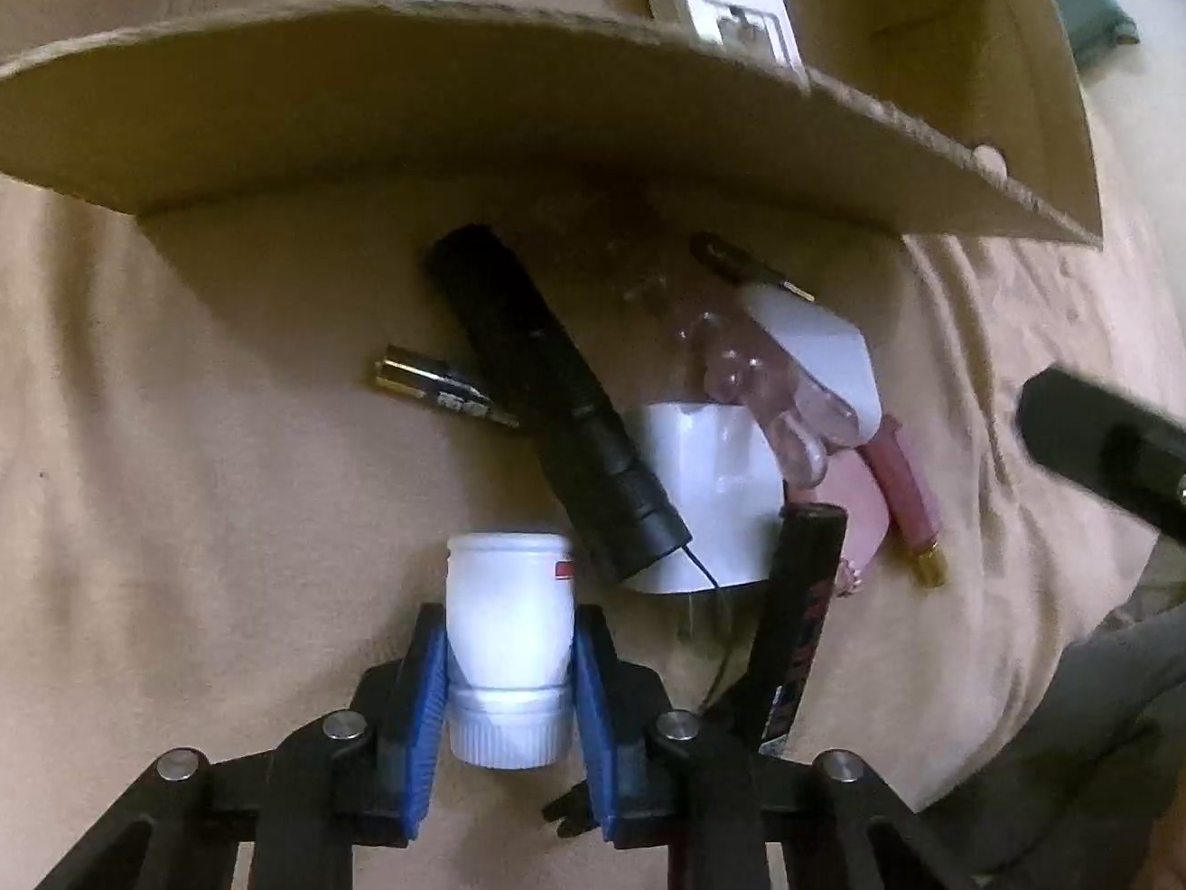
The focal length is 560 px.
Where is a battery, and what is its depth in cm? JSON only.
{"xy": [440, 388], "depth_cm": 12.2}
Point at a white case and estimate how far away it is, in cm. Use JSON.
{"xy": [824, 351], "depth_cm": 12.6}
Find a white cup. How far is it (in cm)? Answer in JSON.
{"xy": [706, 491], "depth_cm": 11.5}
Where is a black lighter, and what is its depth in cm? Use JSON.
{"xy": [797, 627], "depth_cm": 10.6}
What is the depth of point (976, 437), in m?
0.165
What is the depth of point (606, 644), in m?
0.104
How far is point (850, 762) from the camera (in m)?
0.064
